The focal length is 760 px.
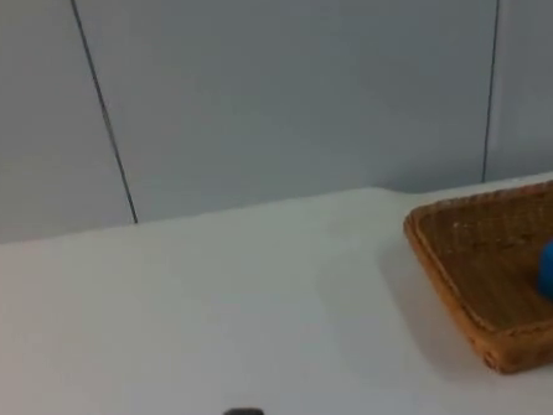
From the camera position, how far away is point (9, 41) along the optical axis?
28.15 inches

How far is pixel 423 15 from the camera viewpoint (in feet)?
2.529

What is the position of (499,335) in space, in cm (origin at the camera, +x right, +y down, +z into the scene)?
(17.1, 9.8, 57.9)

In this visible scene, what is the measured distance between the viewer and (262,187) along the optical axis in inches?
33.82

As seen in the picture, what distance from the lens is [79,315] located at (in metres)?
0.729

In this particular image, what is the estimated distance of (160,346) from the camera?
0.683 meters

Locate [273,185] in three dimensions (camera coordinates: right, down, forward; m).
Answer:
(-0.003, -0.025, 0.860)

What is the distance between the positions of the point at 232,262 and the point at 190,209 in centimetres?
11.2

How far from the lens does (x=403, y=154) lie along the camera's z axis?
86.7cm

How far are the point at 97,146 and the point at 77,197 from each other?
0.223 ft

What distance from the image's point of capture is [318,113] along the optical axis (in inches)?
32.17

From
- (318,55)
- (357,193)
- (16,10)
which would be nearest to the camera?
(16,10)

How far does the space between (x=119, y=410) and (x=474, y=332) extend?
0.968 feet

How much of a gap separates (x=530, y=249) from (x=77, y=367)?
1.438 ft

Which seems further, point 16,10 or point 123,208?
point 123,208

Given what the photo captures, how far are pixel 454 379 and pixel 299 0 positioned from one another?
1.247 ft

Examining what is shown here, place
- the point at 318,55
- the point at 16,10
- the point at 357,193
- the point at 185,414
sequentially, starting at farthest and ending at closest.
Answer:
the point at 357,193
the point at 318,55
the point at 16,10
the point at 185,414

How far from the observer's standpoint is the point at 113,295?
0.749 metres

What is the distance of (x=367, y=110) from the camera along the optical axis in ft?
2.713

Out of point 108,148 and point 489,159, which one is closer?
point 108,148

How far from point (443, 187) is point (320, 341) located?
31.6 cm

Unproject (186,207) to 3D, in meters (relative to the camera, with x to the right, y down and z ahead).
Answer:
(-0.101, 0.000, 0.856)

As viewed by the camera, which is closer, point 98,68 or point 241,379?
point 241,379
